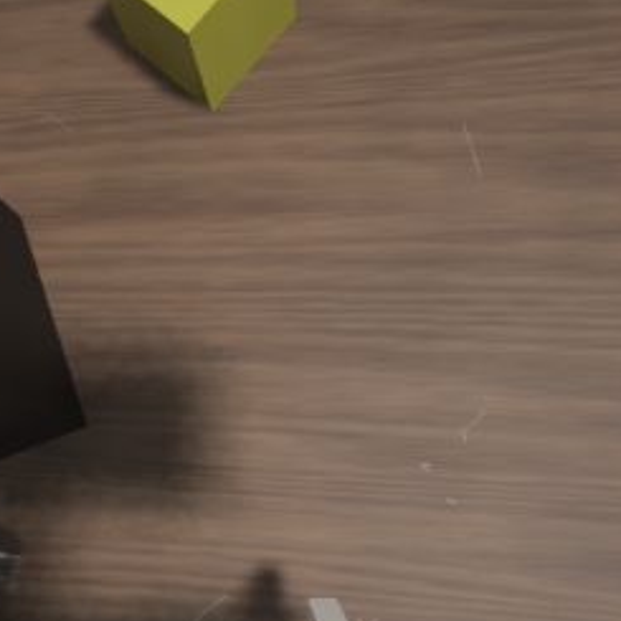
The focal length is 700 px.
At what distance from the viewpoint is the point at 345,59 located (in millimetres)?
203

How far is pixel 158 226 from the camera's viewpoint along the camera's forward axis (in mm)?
194

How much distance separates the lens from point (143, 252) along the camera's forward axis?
0.19 m

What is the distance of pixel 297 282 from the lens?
0.618ft

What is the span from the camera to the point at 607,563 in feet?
0.56

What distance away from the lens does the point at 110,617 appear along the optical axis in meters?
0.17

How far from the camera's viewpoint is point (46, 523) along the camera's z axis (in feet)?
0.57
